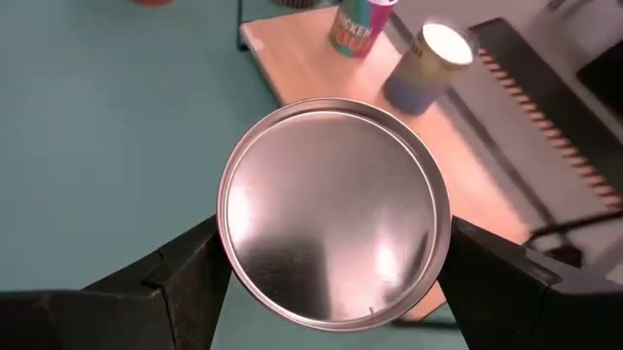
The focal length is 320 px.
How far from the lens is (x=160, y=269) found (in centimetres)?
6.6

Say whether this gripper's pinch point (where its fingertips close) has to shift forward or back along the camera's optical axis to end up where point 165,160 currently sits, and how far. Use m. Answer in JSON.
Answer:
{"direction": "forward", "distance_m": 0.242}

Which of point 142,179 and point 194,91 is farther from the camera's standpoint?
point 194,91

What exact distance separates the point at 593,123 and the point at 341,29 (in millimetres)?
1925

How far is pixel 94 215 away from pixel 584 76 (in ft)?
7.929

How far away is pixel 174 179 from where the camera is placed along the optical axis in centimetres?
34.6

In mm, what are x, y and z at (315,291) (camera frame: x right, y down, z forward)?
(2, 29, 78)

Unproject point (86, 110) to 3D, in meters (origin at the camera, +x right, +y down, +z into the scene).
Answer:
(-0.251, -0.071, 0.354)

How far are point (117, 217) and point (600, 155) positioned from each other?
206.7 centimetres

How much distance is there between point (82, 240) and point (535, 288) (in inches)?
14.09

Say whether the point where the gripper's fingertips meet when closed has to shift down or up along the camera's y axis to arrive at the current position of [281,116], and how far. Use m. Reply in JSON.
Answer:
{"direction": "up", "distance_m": 0.035}

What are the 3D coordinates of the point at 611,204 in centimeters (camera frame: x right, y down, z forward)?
(139.6, 14.3, 144.6)

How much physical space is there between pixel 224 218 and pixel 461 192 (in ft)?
1.157

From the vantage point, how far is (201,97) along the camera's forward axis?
1.297 feet

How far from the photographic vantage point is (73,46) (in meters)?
0.384

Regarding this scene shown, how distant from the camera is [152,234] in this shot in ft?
1.045

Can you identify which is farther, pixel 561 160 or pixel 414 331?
pixel 561 160

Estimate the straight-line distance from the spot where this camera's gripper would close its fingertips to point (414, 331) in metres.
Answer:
0.289

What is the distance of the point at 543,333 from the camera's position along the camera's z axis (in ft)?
0.197

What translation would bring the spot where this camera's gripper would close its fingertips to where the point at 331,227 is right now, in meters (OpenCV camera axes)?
(-0.005, -0.005, -0.026)

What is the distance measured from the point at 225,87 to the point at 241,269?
369 millimetres

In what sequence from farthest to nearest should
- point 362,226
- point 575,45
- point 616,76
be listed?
point 575,45
point 616,76
point 362,226

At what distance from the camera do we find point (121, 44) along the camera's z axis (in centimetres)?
40.0

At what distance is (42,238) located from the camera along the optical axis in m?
0.295

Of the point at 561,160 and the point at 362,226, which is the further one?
the point at 561,160

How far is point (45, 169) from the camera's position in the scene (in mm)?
319

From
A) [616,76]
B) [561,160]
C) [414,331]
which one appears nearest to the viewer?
[414,331]
